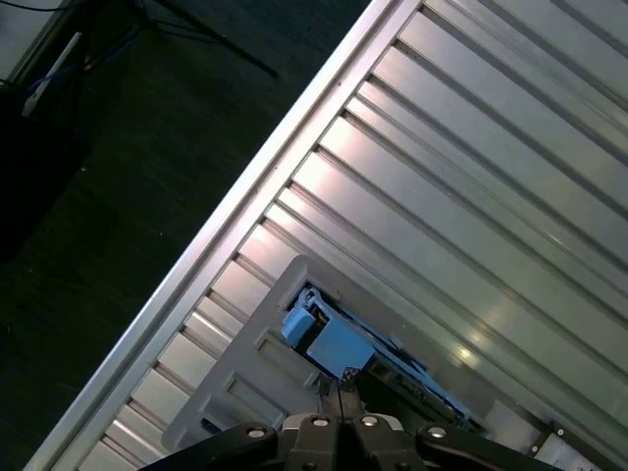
Estimate the camera's range to the spot at (27, 98). Measure in centimeters.
=> ~91.9 cm
depth of the point located at (246, 364)
Measure in centimeters.
=> ~33.2 cm
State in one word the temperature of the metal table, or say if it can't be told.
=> Unknown
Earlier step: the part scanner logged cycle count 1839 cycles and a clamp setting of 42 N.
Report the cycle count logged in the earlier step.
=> 1839 cycles
Measure how far the spot at (229, 267) and the point located at (246, 364) are from each other. Measure in centimeters.
=> ~8.5 cm
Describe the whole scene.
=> A dark gripper reaches in from the bottom edge toward a blue and black part in a grey holder. The holder rests on a shiny, ribbed metal surface that runs diagonally across the view. A dark floor with some cables and equipment is visible at the upper left.
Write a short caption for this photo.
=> Gripper over a part on a ribbed metal table
Given the spot at (101, 15) and the spot at (611, 244), return the one closer to the camera.
=> the spot at (611, 244)
